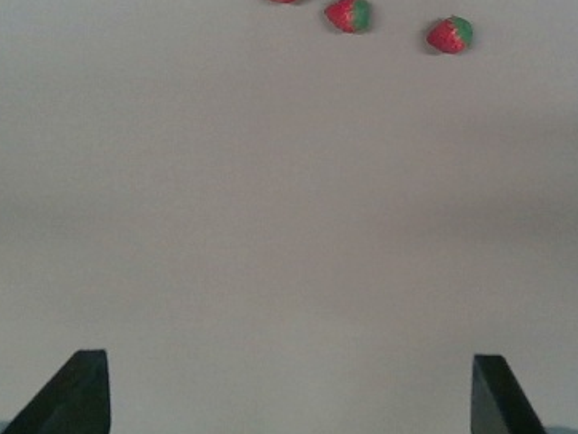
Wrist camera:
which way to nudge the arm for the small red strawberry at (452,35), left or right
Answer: Right, as far as I can tell.
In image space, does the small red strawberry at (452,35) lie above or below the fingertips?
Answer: In the shot, the small red strawberry at (452,35) is above the fingertips.
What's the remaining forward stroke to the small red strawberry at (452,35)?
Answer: About 38.6 centimeters along the axis.
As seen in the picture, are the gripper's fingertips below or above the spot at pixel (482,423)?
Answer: The gripper's fingertips appear above the spot at pixel (482,423) in the picture.
